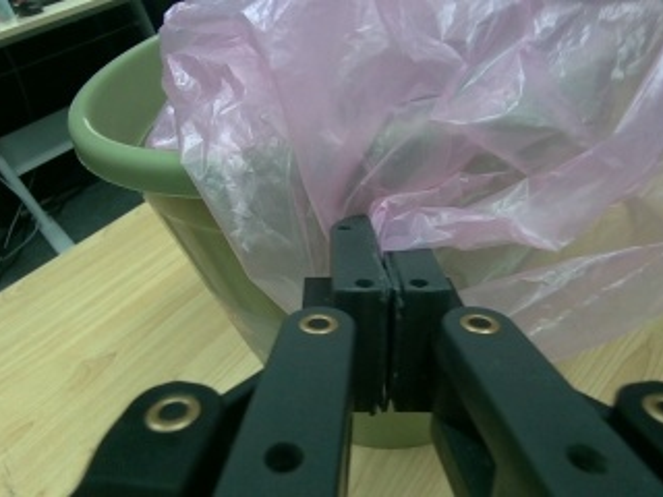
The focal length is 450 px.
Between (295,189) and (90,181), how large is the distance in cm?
221.5

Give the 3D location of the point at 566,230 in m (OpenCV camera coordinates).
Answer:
(0.057, -0.004, 0.108)

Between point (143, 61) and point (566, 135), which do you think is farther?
point (143, 61)

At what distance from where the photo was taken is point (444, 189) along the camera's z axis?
0.388 feet

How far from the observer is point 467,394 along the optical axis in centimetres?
6.5

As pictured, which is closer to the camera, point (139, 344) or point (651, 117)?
point (651, 117)

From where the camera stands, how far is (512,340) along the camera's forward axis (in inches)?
2.71

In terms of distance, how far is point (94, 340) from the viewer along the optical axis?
36.0cm

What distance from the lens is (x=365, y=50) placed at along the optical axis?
129 millimetres

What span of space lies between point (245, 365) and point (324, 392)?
0.264 metres

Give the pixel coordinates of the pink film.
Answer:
[475,125]

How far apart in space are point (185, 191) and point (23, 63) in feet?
6.531

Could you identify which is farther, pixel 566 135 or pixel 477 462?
pixel 566 135

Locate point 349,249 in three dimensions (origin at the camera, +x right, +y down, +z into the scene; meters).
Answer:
(0.004, 0.000, 0.097)

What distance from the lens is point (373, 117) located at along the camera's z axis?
12.2cm

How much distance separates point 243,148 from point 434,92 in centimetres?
5.5

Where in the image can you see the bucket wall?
[119,133]

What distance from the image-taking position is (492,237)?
111 millimetres

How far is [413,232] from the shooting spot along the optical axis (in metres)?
0.111
